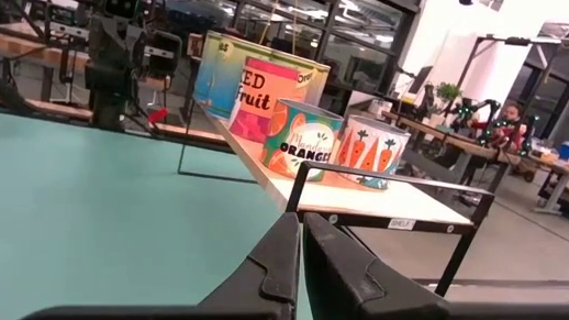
Operator: I'd like to know how much farther the point at x=538, y=201 is than the point at x=449, y=140 from where the camera is.
A. 0.62 m
B. 1.27 m
Robot: B
Operator: Please determine whether the point at x=471, y=128 is closer to the camera than the point at x=348, y=197.
A. Yes
B. No
Robot: B
Operator: distance camera the point at x=502, y=211
A. 1.06 m
B. 3.79 m
C. 2.00 m
D. 0.56 m
Robot: B
Operator: What's the straight distance from the point at x=454, y=162 over to the point at x=449, y=140?
A. 0.23 m
B. 0.47 m
C. 0.33 m
D. 0.68 m
Robot: C
Operator: Checking: how far is the point at x=501, y=131 from my camera right now?
A. 3.38 m
B. 31.57 m
C. 14.99 m
D. 7.12 m
Robot: A
Operator: If I'm looking through this camera, how far away is the point at x=454, y=162?
A. 9.50 m
B. 5.69 m
C. 2.04 m
D. 3.41 m
Robot: D
